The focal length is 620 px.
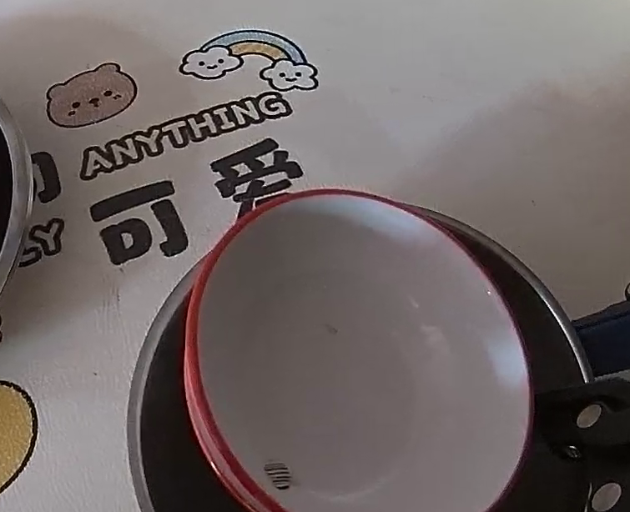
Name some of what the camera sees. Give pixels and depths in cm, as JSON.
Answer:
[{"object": "printed white cloth", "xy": [283, 164], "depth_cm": 24.1}]

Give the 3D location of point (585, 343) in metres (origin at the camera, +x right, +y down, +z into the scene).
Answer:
(0.077, 0.021, 0.165)

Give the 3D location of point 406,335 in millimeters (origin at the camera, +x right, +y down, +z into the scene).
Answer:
(24, 20, 158)

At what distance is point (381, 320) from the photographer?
6.20 inches

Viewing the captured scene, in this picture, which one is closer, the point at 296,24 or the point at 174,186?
the point at 174,186

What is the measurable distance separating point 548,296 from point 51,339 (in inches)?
6.28

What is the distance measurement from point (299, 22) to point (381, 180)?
9.4cm

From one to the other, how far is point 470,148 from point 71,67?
17.5 cm

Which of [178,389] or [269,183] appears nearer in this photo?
[178,389]

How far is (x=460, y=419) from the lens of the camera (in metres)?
0.149

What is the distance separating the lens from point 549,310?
6.52 inches

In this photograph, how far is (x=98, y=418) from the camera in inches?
7.41

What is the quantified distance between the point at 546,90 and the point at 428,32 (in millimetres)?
61

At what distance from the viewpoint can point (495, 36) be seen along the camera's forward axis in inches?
11.60

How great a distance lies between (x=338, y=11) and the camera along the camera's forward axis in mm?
288

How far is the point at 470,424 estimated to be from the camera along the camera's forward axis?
0.147 metres

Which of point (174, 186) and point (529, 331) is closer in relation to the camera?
point (529, 331)

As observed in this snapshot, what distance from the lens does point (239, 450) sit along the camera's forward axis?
0.429 feet
